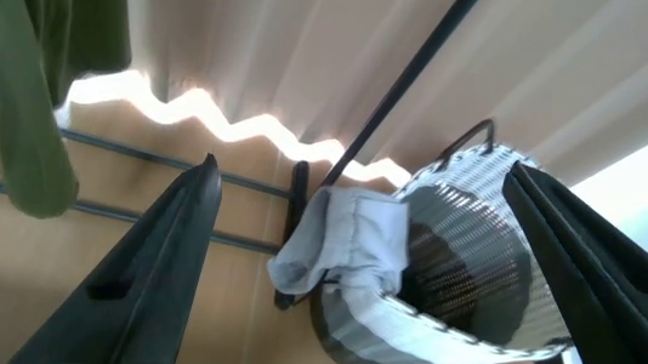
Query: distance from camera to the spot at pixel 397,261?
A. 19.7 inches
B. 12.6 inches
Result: A
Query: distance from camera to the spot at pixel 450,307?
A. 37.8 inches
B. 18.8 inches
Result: A
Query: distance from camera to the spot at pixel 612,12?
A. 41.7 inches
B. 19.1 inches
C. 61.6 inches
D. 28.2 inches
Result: D
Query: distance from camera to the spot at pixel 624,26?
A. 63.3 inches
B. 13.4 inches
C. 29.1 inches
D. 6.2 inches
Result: C
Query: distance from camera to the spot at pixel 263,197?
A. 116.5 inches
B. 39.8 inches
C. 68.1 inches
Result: B
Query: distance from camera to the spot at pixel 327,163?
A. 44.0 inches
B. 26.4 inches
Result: A
